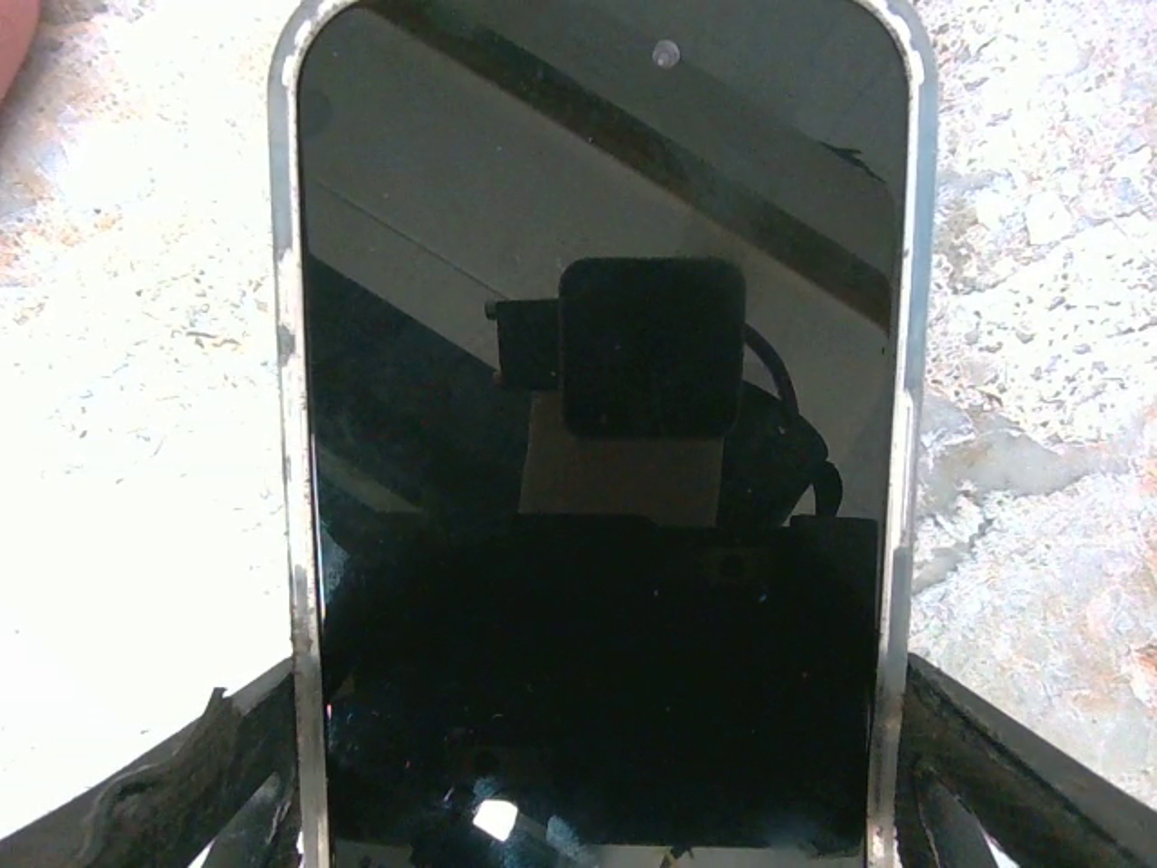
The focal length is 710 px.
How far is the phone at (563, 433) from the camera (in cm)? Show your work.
Physical size ≈ 7.8 cm
Edges: (286, 433), (915, 433)
Size in pixels = 915 - 286 = 629 px
Depth = focal length × physical size / size in pixels = 710 × 7.8 / 629 = 8.8 cm
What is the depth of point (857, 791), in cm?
8.9
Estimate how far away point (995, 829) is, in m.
0.07
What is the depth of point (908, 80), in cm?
7.9
